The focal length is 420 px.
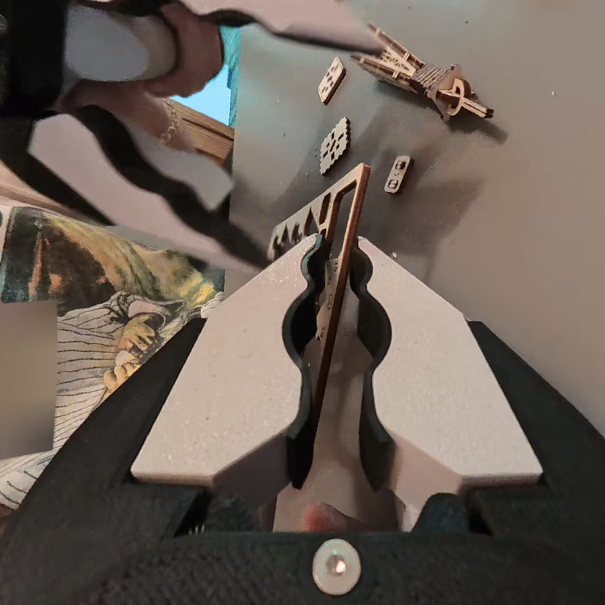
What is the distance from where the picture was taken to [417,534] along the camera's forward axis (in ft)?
0.18

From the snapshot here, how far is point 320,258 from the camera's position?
0.13 meters

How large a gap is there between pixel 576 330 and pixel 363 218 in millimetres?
113

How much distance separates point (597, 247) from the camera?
0.308 feet

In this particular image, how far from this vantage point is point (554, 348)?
0.321ft

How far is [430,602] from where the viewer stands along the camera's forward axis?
48mm

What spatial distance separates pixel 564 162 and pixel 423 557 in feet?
0.35

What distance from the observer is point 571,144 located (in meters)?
0.11

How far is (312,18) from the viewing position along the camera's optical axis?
104 millimetres

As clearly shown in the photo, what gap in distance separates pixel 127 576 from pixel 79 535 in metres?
0.01

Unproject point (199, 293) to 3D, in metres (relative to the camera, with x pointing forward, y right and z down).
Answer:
(0.388, -0.090, -0.010)

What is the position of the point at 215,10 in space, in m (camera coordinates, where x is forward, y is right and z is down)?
(0.109, -0.023, -0.079)

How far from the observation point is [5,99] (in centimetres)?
14.8

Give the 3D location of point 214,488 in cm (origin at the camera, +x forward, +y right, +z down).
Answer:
(6.6, -1.3, 2.7)

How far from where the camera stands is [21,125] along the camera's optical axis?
0.15 meters
